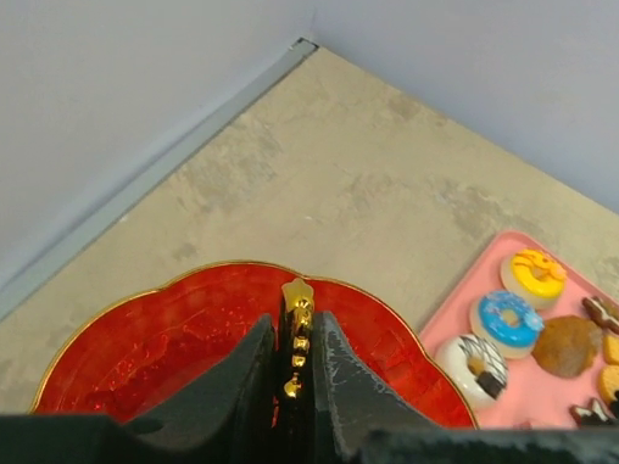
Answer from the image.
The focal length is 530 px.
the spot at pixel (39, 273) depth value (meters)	0.455
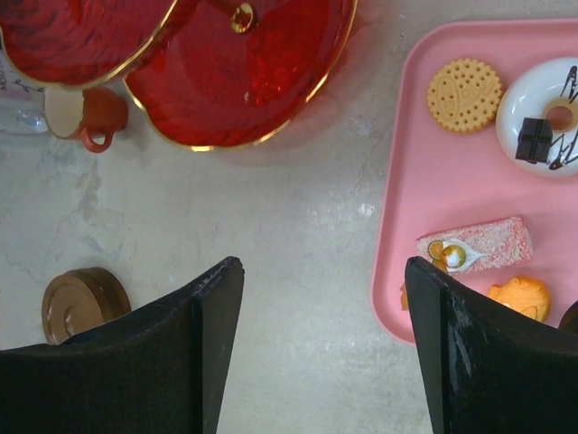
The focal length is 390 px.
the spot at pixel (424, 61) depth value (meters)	0.266
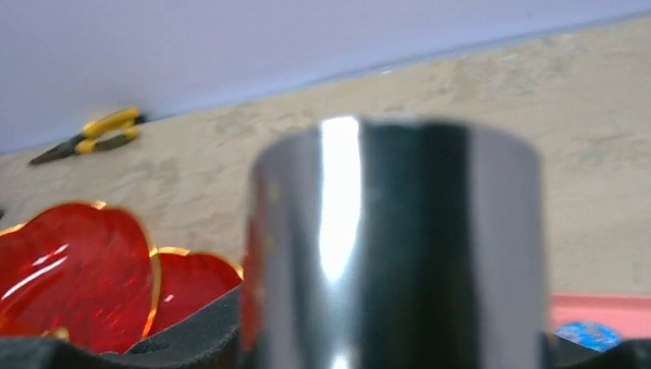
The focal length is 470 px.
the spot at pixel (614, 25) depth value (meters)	0.495
